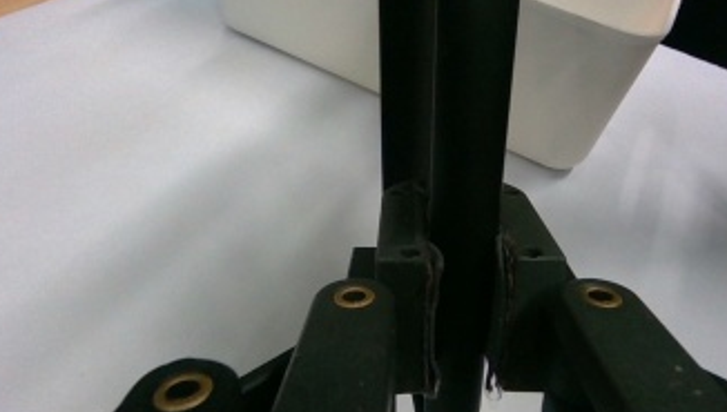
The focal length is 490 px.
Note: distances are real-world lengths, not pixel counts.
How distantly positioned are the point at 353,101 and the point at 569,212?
0.147 m

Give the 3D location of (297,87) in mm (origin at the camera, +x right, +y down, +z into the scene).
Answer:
(-41, -75, 313)

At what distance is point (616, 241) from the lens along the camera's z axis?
0.814ft

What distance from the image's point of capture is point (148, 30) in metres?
0.342

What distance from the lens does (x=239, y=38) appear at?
1.128 ft

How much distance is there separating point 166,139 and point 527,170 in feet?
0.670

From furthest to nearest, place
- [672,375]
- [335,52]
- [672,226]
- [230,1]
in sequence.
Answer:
[230,1]
[335,52]
[672,226]
[672,375]

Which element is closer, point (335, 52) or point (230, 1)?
point (335, 52)

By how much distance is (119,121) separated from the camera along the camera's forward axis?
279 millimetres

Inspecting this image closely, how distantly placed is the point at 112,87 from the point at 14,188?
0.084 m

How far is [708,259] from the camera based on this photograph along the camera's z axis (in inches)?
9.67

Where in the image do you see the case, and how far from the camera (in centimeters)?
(456, 105), 7.5 centimeters

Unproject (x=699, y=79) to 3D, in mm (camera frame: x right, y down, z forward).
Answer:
(274, -104, 371)

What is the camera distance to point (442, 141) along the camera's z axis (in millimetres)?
78

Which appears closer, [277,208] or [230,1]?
[277,208]

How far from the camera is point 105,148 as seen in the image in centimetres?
26.4

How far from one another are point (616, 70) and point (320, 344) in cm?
21.7

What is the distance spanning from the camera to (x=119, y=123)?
27.7 centimetres
